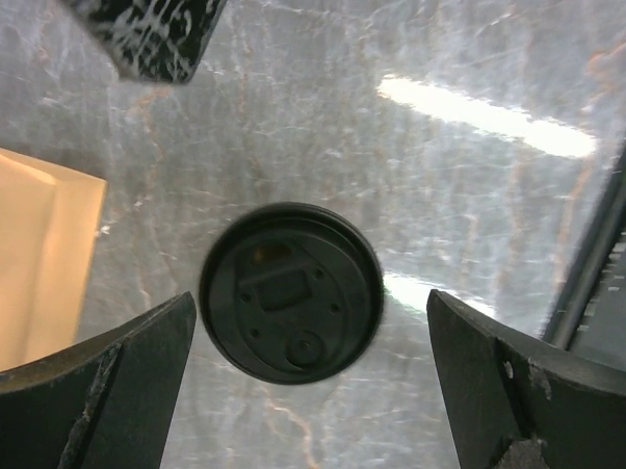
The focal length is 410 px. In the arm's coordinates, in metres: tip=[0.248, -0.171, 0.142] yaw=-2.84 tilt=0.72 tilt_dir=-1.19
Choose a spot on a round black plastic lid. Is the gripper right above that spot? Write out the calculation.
Round black plastic lid: pixel (291, 293)
Spot straight below the gripper: (315, 282)
Error right in the picture ≈ -0.010 m
Error up in the picture ≈ -0.005 m
Picture right, in the arm's axes = (cos(yaw), sin(yaw)) = (cos(-2.84), sin(-2.84)) = (-0.955, -0.297)
Picture up, in the arm's axes = (-sin(yaw), cos(yaw)) = (0.297, -0.955)
Move = error right * picture right + error up * picture up = -0.010 * (-0.955, -0.297) + (-0.005) * (0.297, -0.955) = (0.008, 0.008) m
Goal = tip + move = (0.248, -0.171) + (0.008, 0.008) = (0.256, -0.163) m
Length of the move = sqrt(0.008^2 + 0.008^2) = 0.011 m
Lined up (within 0.02 m)? 0.011 < 0.02, so yes
